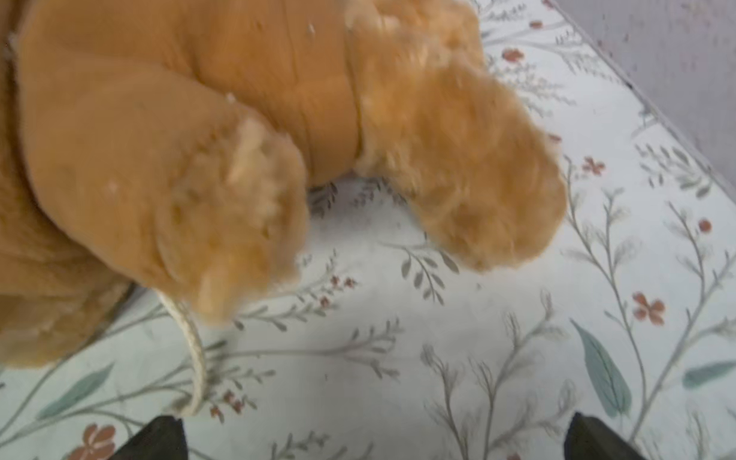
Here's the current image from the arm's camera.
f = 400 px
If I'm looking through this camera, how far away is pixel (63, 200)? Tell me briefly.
It's about 9.8 cm away.
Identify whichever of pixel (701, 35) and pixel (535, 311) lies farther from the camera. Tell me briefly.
It would be pixel (701, 35).
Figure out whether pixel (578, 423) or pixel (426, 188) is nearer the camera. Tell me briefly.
That would be pixel (578, 423).
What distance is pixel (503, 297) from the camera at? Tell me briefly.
I'd estimate 17.6 cm.
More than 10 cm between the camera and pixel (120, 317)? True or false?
True
